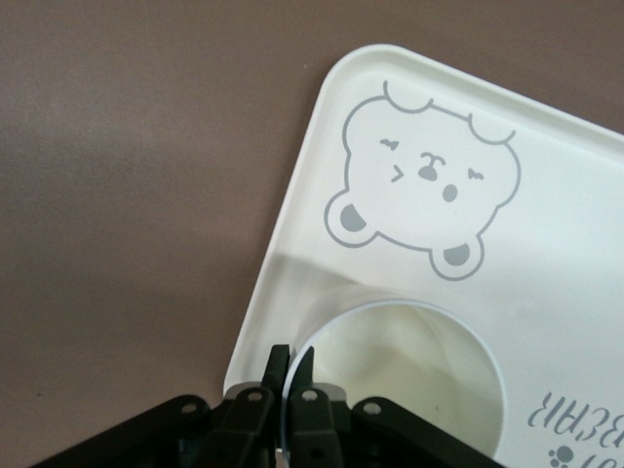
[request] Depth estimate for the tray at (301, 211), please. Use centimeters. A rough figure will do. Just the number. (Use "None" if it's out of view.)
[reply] 20
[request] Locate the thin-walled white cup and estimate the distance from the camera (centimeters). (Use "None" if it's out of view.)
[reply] (410, 375), 19 centimeters
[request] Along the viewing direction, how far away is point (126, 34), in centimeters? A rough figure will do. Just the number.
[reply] 19
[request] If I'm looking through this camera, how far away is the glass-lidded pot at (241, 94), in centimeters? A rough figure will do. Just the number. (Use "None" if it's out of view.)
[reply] None
